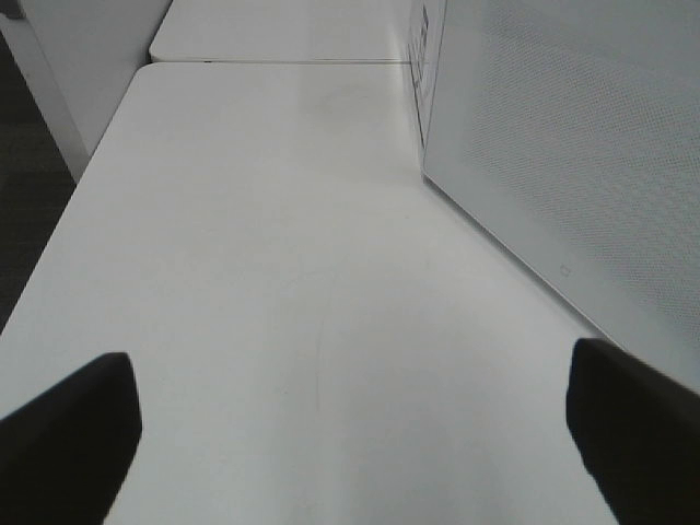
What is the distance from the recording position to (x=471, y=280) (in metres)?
0.464

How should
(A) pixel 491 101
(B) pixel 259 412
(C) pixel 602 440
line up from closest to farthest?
(C) pixel 602 440, (B) pixel 259 412, (A) pixel 491 101

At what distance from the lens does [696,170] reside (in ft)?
0.977

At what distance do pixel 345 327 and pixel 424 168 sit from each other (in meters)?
0.195

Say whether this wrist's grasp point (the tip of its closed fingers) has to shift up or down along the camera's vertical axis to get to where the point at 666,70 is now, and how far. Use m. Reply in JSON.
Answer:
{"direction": "up", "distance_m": 0.121}

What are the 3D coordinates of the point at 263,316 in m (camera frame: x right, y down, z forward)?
(-0.069, 0.063, 0.438)

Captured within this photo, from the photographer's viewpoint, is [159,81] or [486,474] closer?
[486,474]

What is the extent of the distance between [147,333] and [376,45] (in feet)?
1.633

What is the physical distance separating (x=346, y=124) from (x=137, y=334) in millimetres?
325

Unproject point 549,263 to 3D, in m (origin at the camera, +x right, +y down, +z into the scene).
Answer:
(0.163, 0.020, 0.438)

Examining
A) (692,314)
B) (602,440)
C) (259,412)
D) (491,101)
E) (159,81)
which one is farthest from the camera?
(159,81)

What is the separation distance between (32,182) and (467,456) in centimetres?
170.8

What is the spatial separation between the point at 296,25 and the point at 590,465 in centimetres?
76.0

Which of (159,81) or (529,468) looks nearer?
(529,468)

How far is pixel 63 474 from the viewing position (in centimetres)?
9.2

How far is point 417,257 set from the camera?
48.1cm

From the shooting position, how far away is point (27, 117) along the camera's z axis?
1.897 m

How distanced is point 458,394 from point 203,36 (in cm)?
60.1

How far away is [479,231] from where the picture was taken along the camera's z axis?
0.503 meters

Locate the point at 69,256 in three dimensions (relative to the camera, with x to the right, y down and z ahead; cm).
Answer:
(-24.7, 1.6, 48.3)

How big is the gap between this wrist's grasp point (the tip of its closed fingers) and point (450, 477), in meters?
0.270

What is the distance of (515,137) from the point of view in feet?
1.337

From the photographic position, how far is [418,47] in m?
0.599

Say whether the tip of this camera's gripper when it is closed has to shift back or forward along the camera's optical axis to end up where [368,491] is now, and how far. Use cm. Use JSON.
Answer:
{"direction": "forward", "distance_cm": 22.5}

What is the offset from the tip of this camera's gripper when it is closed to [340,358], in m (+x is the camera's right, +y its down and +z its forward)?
(-0.005, 0.060, 0.291)

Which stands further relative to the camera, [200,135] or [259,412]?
[200,135]

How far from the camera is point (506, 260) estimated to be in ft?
1.573
